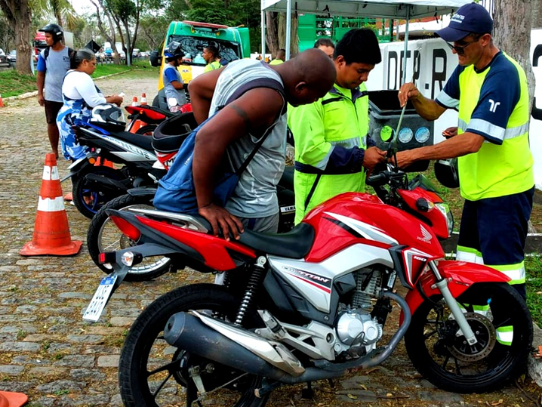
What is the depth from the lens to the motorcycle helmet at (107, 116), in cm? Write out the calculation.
Opposite edges: (89, 121), (125, 121)
Real size across the view ≈ 34.2 cm
Size in the image = 125 - 89 = 36 px
Focal length ≈ 590 px
Depth = focal length × real size / size in the image = 590 × 34.2 / 36 = 560.5 cm
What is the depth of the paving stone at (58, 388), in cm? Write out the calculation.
Opposite edges: (37, 390), (86, 382)
Real size across the view ≈ 26.4 cm
Size in the image = √((86 - 37)² + (390 - 382)²) = 50 px
Depth = focal length × real size / size in the image = 590 × 26.4 / 50 = 311.5 cm
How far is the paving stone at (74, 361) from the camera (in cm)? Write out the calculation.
Opposite edges: (54, 363), (95, 364)
Real size across the view ≈ 23.4 cm
Size in the image = √((95 - 54)² + (364 - 363)²) = 41 px
Depth = focal length × real size / size in the image = 590 × 23.4 / 41 = 336.7 cm
